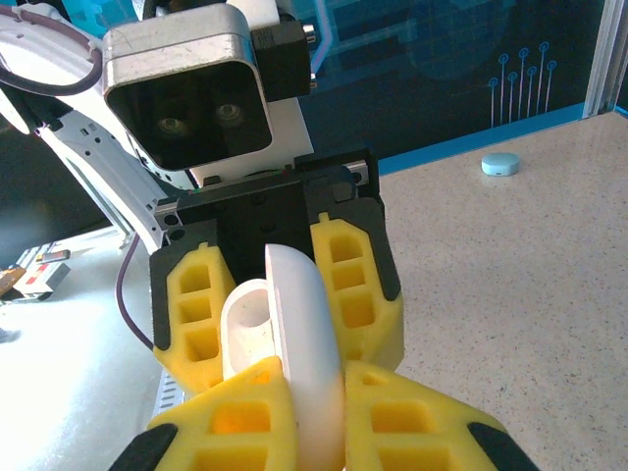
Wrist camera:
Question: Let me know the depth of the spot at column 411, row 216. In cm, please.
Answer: 65.2 centimeters

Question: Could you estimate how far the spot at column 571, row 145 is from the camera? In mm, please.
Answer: 678 millimeters

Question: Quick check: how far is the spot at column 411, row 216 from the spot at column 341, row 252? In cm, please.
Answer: 53.9 centimeters

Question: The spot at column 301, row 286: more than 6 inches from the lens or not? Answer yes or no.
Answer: no

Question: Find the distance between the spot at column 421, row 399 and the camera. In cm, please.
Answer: 7.0 centimeters

